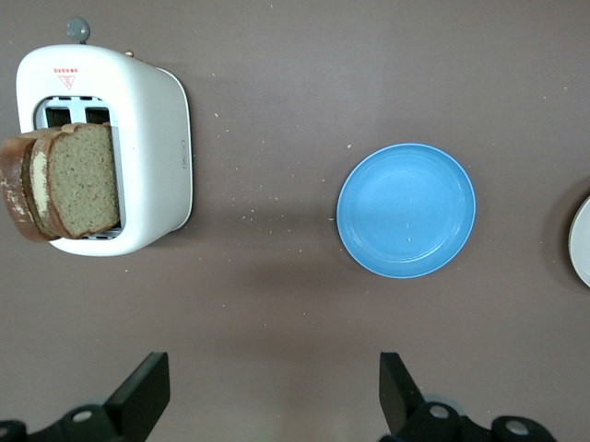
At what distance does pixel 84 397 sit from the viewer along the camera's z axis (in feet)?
2.084

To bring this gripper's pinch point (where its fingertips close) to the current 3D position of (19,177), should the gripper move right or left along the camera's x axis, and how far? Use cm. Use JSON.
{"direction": "left", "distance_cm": 23.0}

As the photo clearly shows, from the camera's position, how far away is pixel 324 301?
57.5 centimetres

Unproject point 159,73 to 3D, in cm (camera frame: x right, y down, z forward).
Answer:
(-17.2, -18.8, 43.8)

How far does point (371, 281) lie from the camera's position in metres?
0.564

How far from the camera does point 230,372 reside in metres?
0.612

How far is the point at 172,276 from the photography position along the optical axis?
0.574 m

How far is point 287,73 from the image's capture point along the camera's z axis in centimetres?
49.7

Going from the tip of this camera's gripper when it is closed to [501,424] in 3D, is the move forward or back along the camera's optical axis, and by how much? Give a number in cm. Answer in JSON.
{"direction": "back", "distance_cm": 6.7}

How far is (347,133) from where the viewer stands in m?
0.513

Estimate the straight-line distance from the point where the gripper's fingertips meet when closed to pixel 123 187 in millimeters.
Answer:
298

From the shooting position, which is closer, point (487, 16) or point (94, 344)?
point (487, 16)

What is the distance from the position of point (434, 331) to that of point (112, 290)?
0.533 metres

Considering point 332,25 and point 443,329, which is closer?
point 332,25

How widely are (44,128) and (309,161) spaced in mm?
321

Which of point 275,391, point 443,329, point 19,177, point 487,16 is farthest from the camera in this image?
point 275,391

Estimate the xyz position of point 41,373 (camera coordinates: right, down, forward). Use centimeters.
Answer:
(-45.5, 26.3, 62.7)

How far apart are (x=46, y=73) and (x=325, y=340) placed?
512 mm

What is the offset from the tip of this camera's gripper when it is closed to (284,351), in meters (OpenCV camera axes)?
(-0.013, 0.150, 0.435)

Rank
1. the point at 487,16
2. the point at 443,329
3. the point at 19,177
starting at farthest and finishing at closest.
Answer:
1. the point at 443,329
2. the point at 487,16
3. the point at 19,177

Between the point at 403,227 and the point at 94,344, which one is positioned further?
the point at 94,344

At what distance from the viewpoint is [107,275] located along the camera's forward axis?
0.578 metres

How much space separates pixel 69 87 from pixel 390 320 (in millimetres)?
530

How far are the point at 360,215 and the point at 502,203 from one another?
0.213m

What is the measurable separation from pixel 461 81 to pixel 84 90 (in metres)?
0.466

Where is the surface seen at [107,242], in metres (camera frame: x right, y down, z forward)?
(-0.211, 0.020, 0.393)

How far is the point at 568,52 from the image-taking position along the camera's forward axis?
0.478 m
